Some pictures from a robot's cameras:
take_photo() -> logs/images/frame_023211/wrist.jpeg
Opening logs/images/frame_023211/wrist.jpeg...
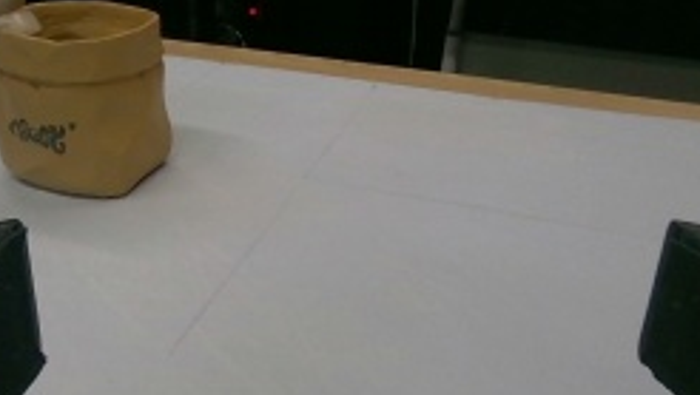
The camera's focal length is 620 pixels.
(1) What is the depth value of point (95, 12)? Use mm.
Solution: Its depth is about 303 mm.
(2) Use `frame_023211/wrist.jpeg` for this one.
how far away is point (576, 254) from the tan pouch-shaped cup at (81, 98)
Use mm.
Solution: It comes to 223 mm.
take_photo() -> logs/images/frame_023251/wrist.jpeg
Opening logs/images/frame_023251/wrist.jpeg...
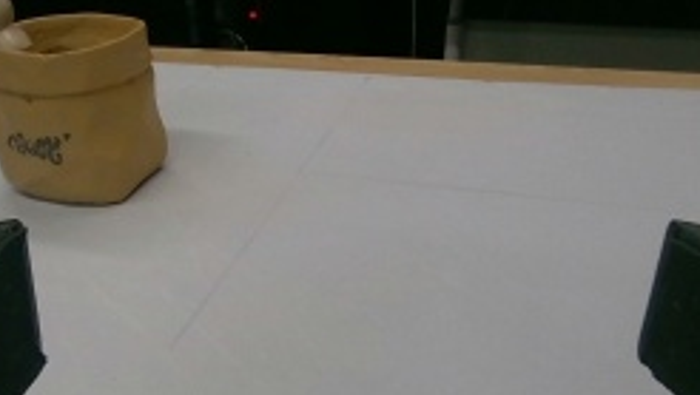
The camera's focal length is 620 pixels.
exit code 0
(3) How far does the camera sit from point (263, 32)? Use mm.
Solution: The depth is 2058 mm.
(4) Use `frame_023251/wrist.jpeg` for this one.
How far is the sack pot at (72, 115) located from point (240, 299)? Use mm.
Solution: Roughly 117 mm in a straight line.
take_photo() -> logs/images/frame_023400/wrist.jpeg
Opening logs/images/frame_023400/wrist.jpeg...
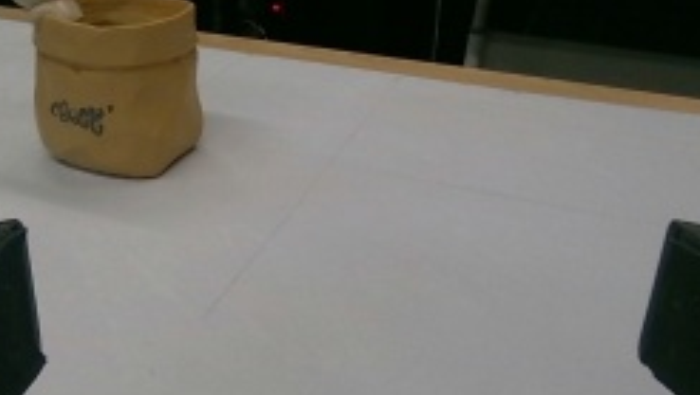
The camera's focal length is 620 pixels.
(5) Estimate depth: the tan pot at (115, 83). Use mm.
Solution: Around 276 mm.
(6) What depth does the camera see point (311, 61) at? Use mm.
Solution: About 522 mm.
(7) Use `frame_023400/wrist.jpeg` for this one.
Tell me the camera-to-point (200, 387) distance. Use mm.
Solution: Around 190 mm.
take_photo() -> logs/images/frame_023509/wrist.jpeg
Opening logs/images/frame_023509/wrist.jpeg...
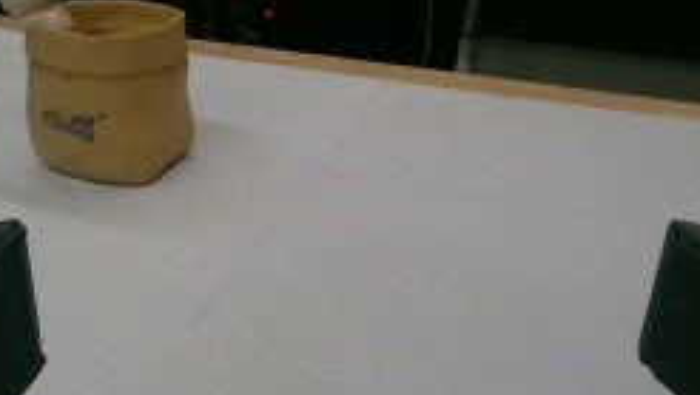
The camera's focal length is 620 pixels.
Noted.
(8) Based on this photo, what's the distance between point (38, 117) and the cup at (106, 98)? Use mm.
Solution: About 46 mm apart.
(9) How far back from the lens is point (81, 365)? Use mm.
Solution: Close to 197 mm.
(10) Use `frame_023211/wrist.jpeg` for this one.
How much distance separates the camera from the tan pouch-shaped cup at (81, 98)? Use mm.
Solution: It's about 259 mm away.
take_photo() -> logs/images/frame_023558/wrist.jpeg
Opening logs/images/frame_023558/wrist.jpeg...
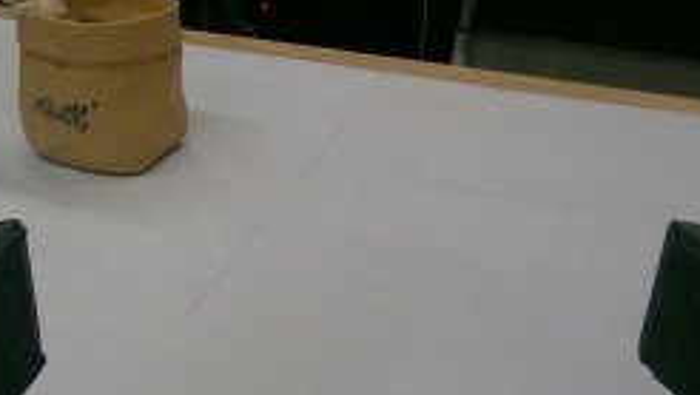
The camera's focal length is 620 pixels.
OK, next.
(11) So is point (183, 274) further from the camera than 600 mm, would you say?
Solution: No
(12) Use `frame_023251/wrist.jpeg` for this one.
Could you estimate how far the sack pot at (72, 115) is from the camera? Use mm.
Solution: Around 267 mm.
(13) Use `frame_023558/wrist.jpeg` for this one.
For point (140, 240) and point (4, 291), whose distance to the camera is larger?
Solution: Farther: point (140, 240)
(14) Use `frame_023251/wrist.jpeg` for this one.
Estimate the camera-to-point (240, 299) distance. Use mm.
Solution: I'd estimate 231 mm.
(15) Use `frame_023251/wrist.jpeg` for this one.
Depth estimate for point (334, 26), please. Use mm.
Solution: Somewhere near 1799 mm.
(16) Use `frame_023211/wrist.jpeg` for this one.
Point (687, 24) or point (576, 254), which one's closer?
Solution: That would be point (576, 254).
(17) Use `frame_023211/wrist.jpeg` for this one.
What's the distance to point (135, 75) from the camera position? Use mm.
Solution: Its depth is about 271 mm.
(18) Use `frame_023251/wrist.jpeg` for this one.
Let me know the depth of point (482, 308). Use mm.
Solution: Roughly 228 mm.
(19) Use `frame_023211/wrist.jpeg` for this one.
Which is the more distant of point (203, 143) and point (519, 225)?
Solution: I think point (203, 143).
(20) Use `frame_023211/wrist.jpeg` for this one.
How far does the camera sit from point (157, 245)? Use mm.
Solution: 257 mm.
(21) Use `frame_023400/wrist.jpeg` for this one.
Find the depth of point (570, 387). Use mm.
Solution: Close to 203 mm.
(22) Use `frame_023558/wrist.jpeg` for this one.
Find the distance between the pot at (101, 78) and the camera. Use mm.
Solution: It's about 274 mm away.
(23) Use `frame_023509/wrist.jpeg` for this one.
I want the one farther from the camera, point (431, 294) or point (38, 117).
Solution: Point (38, 117) sits farther back.
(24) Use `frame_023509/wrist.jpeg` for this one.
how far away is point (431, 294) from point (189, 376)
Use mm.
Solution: About 99 mm, straight-line.
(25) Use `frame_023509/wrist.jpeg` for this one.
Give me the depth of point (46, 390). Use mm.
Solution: I'd say 186 mm.
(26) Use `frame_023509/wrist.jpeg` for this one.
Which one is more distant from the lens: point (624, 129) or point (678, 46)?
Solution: Point (678, 46) lies farther out.
